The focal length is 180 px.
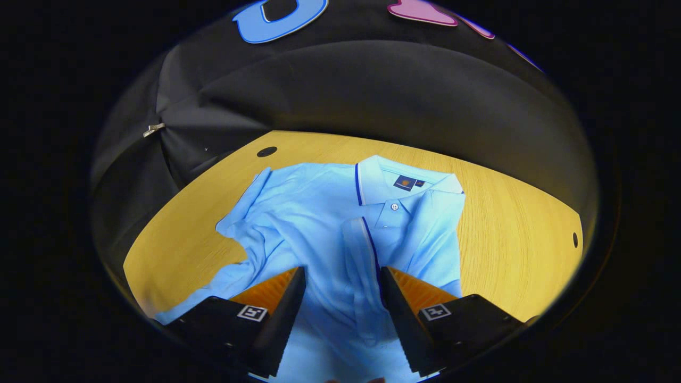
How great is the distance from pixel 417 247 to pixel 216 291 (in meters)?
0.234

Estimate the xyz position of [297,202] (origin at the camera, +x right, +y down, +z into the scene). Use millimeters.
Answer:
(-62, 11, 236)

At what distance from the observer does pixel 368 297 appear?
12.5 centimetres

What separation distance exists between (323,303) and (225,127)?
610mm

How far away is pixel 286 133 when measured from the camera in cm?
43.6

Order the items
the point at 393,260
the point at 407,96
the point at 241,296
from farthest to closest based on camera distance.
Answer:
the point at 407,96
the point at 393,260
the point at 241,296

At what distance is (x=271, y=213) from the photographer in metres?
0.222

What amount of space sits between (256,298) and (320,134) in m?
0.405

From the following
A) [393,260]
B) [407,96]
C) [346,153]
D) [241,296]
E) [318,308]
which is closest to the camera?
[241,296]

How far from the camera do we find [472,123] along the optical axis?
0.197m

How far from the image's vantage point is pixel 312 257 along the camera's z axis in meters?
0.165

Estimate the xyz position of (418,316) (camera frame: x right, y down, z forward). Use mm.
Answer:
(42, 73, 62)

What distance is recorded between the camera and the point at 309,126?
0.398 meters

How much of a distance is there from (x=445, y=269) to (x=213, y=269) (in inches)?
10.88

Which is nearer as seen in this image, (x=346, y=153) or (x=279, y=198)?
(x=279, y=198)

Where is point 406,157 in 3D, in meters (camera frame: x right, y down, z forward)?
(0.121, -0.081, 0.289)

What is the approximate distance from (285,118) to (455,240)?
1.548ft

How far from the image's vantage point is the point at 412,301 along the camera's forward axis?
79 mm

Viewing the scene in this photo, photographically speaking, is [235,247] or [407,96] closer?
[235,247]

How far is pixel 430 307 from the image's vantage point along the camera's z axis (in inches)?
2.49

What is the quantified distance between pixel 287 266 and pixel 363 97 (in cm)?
32.4

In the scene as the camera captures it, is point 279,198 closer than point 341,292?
No

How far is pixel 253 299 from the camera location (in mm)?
81
